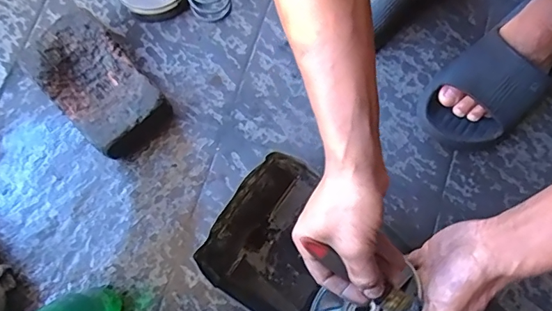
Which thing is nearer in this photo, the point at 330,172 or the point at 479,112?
the point at 330,172

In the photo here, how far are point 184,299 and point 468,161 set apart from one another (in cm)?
40.5

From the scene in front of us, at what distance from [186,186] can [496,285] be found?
0.367 m

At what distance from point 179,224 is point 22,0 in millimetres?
382

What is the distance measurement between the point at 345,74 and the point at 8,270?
1.551ft

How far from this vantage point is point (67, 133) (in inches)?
23.14

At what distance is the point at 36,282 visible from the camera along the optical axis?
0.555 m

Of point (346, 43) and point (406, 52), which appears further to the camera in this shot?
point (406, 52)

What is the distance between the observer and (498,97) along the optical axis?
1.829 ft

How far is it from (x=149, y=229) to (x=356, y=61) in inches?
13.64

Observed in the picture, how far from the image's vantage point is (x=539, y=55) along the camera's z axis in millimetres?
550

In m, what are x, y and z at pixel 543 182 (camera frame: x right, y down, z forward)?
(0.348, 0.035, 0.585)

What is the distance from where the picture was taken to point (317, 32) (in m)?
0.365

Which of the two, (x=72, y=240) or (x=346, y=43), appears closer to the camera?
(x=346, y=43)

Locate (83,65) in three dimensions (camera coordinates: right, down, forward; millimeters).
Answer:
(-245, -114, 569)

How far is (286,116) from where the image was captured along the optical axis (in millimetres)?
596

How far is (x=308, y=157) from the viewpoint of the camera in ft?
1.927

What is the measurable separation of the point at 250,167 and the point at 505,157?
336 mm

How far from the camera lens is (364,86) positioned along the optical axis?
1.231 feet

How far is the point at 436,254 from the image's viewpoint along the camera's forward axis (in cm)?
43.7

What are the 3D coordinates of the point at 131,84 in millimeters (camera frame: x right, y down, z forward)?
(-180, -89, 559)
